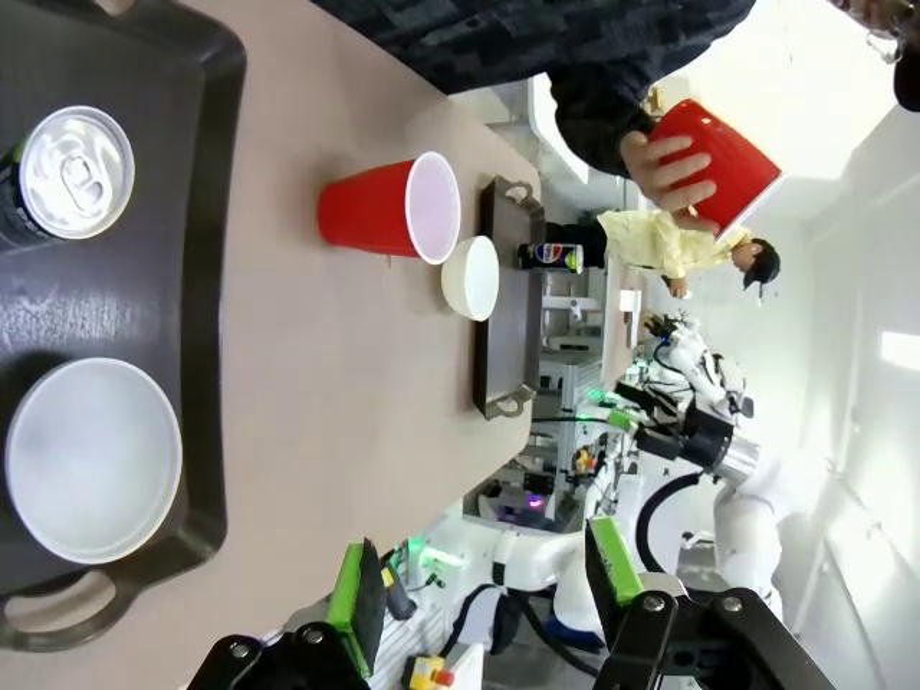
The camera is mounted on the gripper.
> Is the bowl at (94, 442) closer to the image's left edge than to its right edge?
yes
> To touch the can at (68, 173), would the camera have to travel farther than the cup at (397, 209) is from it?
no
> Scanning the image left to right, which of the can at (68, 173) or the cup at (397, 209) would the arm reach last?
the cup
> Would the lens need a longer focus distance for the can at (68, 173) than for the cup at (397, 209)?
no
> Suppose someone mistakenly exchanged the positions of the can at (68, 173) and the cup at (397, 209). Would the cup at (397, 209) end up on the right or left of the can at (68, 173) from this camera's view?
left
